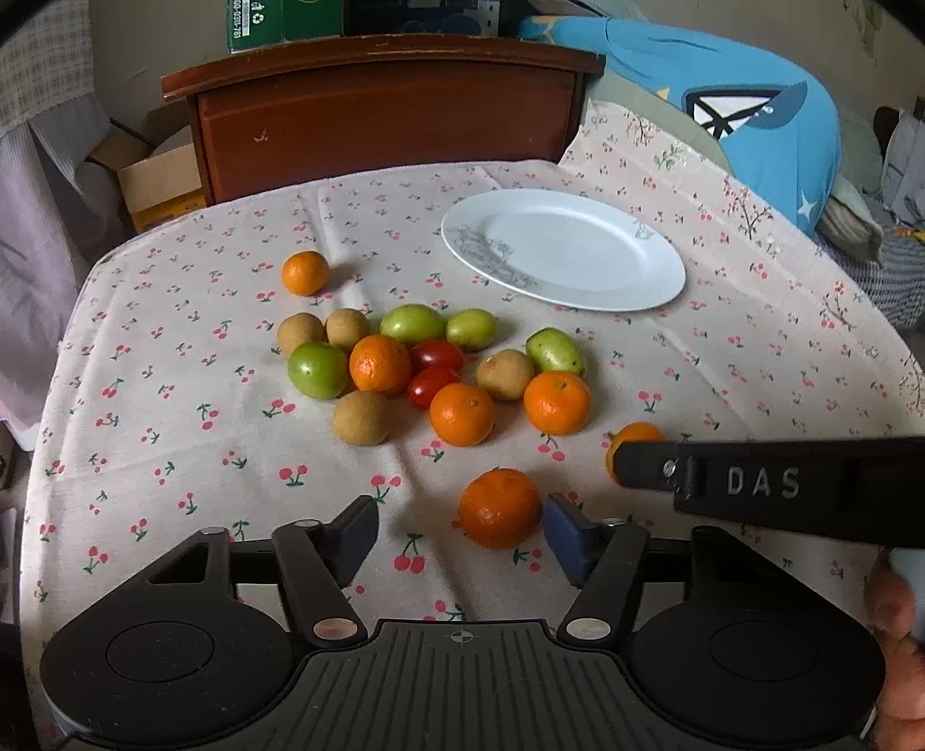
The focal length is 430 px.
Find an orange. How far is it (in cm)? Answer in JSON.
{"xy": [499, 506], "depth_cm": 15.8}
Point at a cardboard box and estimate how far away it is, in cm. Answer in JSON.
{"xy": [162, 186], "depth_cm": 41.7}
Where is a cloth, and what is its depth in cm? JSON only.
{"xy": [174, 420], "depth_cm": 20.1}
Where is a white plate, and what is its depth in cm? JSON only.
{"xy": [563, 249], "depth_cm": 33.7}
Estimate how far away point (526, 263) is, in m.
0.316
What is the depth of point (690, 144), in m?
0.333
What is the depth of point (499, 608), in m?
0.152
